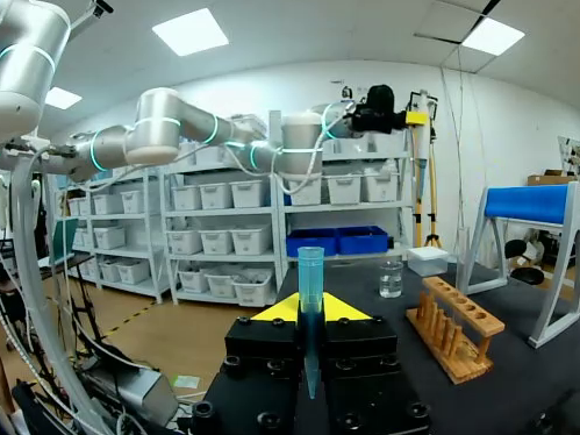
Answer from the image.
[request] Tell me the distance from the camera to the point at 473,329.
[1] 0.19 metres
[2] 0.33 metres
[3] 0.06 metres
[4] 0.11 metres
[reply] 2
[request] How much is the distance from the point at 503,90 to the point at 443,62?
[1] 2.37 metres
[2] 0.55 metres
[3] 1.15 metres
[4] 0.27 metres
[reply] 3
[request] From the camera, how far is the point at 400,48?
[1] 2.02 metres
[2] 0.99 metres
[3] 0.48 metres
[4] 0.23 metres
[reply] 1
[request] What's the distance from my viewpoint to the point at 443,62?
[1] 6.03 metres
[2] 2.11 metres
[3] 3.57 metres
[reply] 2
